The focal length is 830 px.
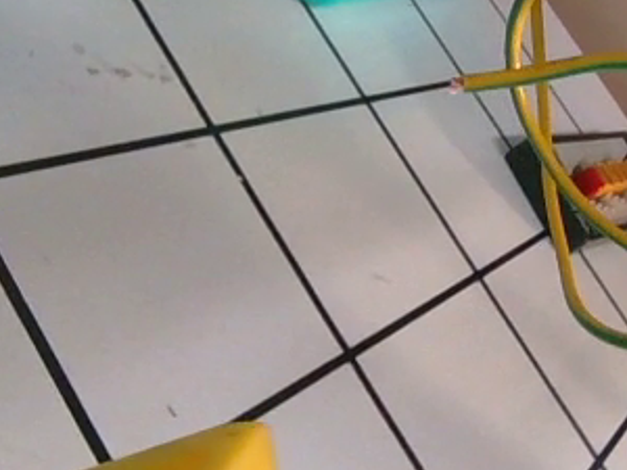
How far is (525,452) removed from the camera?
34.1cm

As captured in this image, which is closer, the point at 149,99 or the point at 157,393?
the point at 157,393

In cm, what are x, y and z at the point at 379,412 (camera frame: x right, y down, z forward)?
(2.4, 6.4, 30.4)

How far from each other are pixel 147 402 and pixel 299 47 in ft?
0.64

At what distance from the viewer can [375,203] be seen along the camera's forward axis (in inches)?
14.30

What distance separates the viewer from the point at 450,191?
0.40 m

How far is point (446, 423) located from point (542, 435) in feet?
0.19

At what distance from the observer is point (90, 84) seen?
0.984 ft

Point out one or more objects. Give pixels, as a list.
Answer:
- yellow cable (623,88)

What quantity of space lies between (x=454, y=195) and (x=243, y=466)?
330mm

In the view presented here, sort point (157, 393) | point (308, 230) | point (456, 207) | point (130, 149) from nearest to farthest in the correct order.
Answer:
point (157, 393) < point (130, 149) < point (308, 230) < point (456, 207)

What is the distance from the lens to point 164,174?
11.81 inches

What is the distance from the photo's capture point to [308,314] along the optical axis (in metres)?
0.31

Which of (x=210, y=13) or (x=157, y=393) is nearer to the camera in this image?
(x=157, y=393)

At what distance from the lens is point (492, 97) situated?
0.48 m

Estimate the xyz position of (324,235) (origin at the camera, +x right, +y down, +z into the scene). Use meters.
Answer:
(0.005, 0.000, 0.334)

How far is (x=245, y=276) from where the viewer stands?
299 mm

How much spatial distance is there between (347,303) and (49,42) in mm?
141
